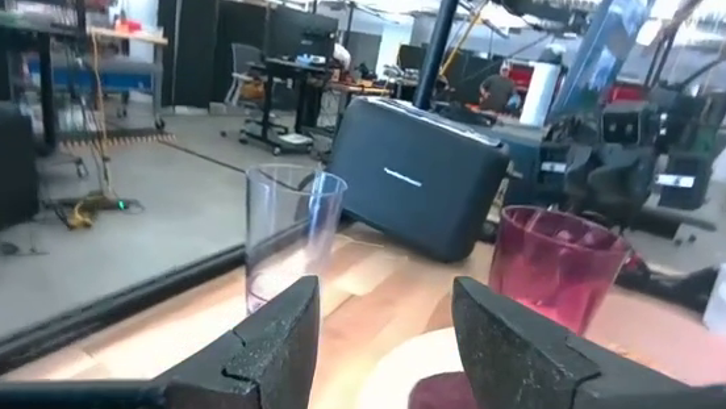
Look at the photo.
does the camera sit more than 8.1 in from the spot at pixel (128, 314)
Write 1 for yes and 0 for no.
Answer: 1
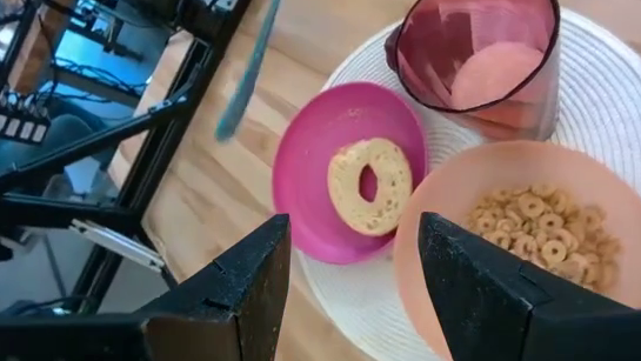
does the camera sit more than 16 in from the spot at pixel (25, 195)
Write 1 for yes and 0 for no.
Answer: 1
